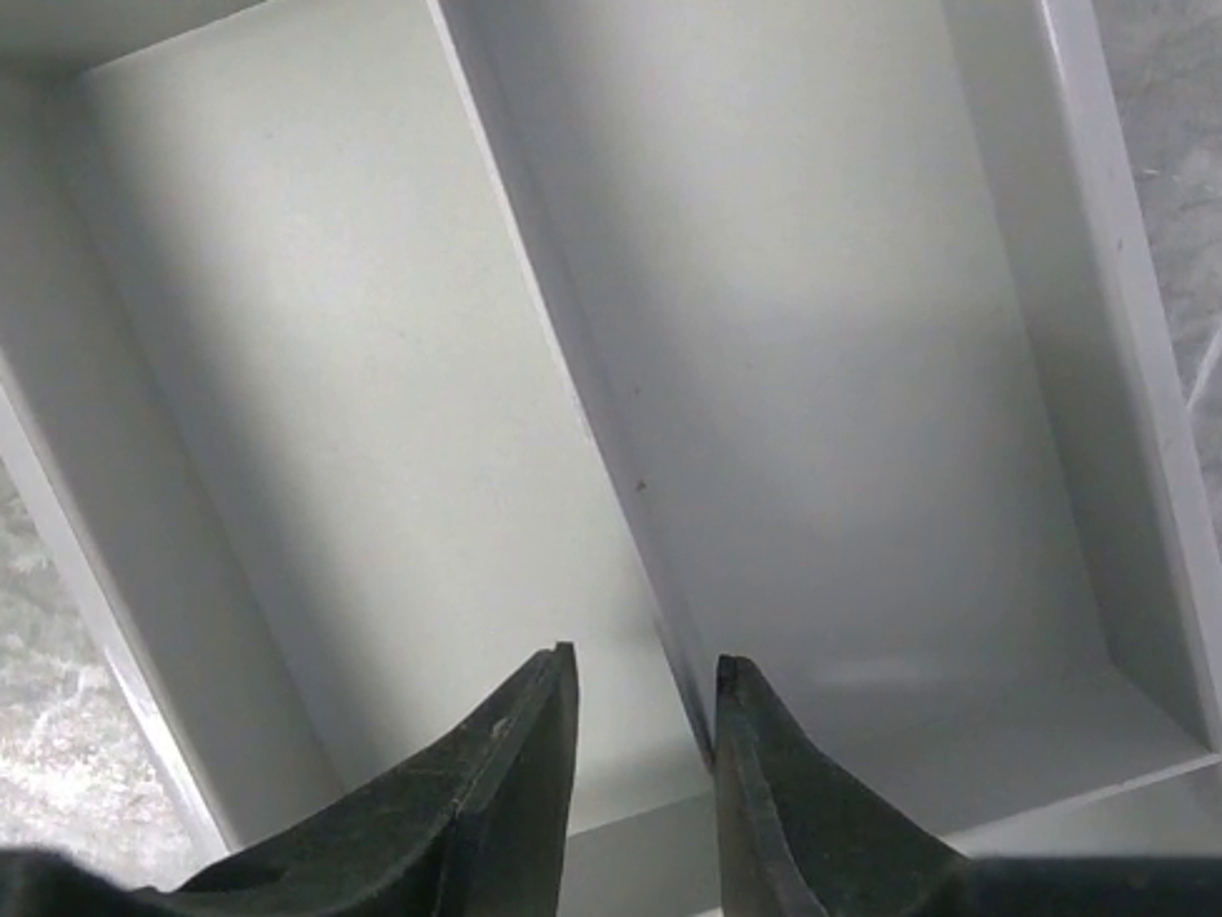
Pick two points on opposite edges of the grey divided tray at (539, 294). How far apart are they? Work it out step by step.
True span: about 14.4 cm
Edges: (77, 601), (1168, 348)
Span in pixels = sqrt((1168 - 77)^2 + (601 - 348)^2) = 1120 px
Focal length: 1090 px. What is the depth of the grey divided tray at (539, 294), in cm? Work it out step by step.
Depth = focal length * true span / span in pixels = 1090 * 14.4 / 1120 = 14.0 cm
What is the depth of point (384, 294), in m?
0.16
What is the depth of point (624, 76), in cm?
15.6
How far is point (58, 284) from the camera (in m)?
0.15
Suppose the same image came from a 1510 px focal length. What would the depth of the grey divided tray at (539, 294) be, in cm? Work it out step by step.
Depth = focal length * true span / span in pixels = 1510 * 14.4 / 1120 = 19.4 cm
